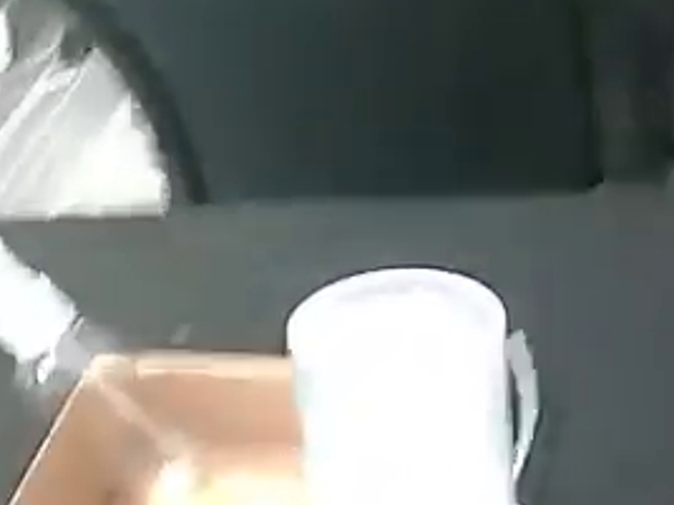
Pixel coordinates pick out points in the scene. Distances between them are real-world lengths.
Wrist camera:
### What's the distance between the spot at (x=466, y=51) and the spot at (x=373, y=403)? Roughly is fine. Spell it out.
Twenty-five inches

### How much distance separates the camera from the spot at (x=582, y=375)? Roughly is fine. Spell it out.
Eighteen inches

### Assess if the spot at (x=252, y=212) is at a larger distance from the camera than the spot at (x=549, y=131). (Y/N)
N

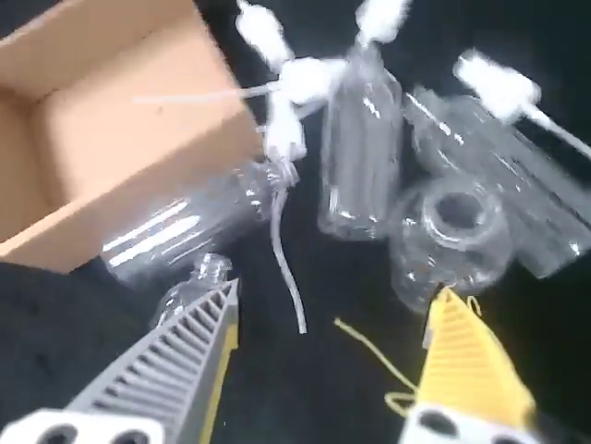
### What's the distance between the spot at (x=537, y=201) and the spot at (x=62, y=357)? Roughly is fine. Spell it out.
Fourteen inches

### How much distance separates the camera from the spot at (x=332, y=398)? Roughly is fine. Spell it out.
Ten inches

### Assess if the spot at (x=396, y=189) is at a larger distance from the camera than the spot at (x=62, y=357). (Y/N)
N

